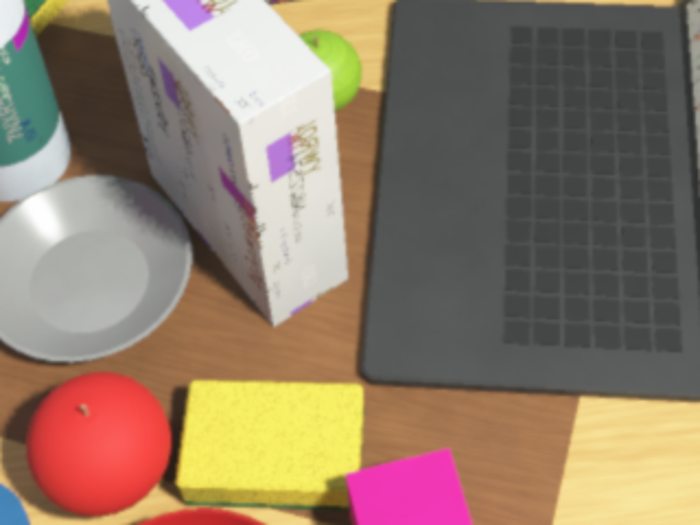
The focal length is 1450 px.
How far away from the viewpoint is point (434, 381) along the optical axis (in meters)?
0.911

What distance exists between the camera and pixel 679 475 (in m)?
0.884

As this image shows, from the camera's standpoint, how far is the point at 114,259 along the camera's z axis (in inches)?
38.42

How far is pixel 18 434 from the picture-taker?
917 millimetres

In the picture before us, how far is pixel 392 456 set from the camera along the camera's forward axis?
2.947ft

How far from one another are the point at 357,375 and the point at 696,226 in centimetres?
24.5

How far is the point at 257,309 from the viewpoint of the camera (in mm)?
956

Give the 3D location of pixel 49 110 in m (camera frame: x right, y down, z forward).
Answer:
(-0.201, -0.102, 0.970)

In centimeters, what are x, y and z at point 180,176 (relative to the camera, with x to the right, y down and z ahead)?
(-11.0, -5.6, 94.3)

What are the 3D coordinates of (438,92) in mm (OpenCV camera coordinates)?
(63, -121, 1028)

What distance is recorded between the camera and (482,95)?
1025 mm

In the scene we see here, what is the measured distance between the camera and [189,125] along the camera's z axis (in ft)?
2.801

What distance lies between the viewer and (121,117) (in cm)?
104.4
